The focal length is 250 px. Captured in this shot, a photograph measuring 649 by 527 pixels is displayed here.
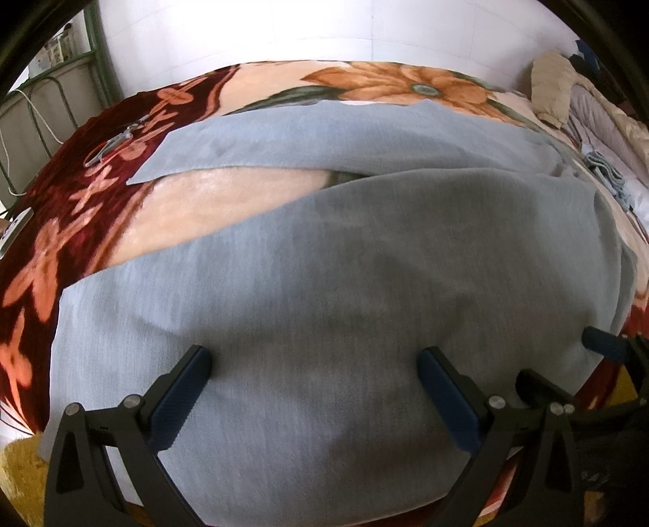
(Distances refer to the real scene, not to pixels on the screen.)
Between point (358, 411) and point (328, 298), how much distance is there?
0.169ft

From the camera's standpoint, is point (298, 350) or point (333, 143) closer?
point (298, 350)

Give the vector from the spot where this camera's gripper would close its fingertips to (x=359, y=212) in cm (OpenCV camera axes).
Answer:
(2.5, -7.0, 0.0)

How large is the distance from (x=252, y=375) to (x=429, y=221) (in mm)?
123

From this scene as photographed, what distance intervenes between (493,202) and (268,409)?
18.2cm

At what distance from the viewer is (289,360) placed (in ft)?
0.327

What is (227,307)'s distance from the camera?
0.373 feet

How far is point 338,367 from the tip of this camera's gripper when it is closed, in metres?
0.034

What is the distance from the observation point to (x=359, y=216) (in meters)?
0.130

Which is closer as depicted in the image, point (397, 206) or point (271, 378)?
point (271, 378)

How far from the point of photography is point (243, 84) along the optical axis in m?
0.390

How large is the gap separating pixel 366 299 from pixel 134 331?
0.122m

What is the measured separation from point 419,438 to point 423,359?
0.035 meters

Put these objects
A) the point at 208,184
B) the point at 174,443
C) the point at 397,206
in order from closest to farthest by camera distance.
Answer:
the point at 174,443
the point at 397,206
the point at 208,184

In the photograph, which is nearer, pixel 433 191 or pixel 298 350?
pixel 298 350

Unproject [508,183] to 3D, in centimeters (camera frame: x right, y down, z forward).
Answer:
(14.7, -7.0, 13.5)

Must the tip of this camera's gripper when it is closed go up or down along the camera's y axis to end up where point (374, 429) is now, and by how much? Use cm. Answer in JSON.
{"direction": "down", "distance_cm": 2.7}

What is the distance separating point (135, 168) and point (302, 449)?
12.88 inches

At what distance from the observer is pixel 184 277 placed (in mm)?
123

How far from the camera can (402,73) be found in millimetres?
413

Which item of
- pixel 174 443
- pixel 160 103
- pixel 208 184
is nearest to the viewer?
pixel 174 443

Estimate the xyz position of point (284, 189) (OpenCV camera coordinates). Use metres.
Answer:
(-0.020, -0.058, 0.158)

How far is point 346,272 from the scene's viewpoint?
4.63 inches

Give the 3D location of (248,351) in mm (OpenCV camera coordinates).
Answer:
(-29, 32, 102)

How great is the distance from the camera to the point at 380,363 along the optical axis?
98 mm

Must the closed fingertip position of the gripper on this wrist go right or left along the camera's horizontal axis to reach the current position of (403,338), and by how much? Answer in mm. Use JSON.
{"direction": "right", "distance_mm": 40}

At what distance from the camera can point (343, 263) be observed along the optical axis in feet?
0.392
